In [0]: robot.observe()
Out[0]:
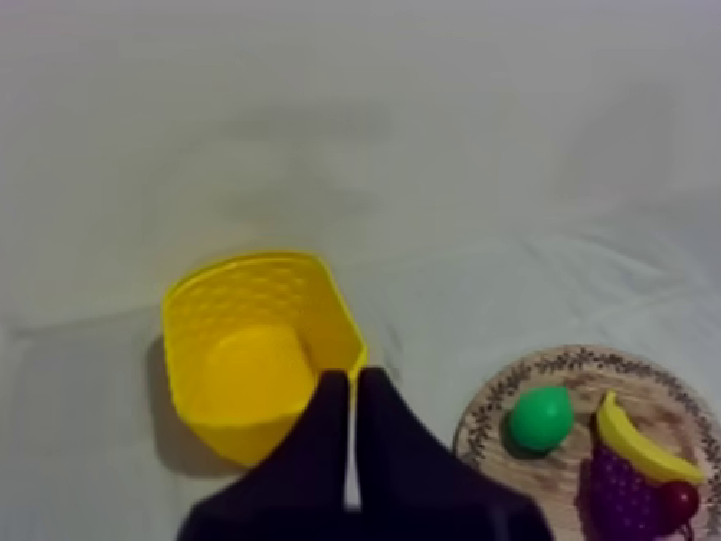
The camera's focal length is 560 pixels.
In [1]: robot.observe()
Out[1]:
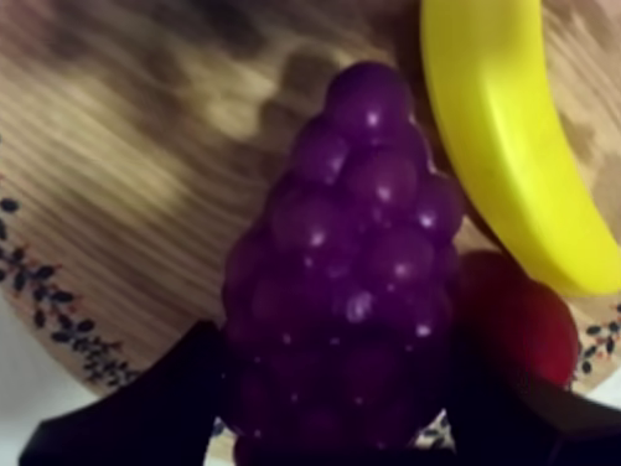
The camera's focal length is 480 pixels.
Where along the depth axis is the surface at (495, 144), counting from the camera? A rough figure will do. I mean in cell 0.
745 mm

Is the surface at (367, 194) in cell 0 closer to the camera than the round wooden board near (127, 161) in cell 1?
no

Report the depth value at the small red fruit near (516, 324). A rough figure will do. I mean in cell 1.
138 mm

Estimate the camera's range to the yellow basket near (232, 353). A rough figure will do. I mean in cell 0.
671 mm

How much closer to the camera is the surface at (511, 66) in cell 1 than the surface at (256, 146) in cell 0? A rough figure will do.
542 mm

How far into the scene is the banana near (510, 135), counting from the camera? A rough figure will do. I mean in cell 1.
118 mm

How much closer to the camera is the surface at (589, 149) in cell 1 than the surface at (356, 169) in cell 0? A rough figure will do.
550 mm

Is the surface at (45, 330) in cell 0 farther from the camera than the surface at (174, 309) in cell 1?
yes

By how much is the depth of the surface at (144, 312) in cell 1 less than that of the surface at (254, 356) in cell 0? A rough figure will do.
498 mm

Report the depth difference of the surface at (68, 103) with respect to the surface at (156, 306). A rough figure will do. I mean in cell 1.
-26 mm

